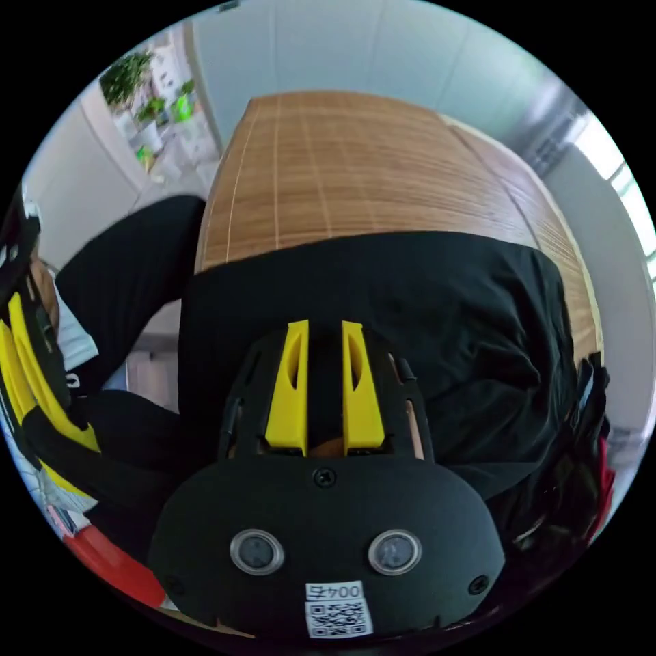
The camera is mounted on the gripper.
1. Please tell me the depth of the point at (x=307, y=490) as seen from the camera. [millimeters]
42 millimeters
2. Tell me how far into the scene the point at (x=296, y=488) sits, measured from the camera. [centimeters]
4.2 centimeters
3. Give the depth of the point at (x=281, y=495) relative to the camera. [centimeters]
4.0 centimeters
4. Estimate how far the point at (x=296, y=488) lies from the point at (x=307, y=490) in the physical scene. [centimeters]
0.3 centimeters
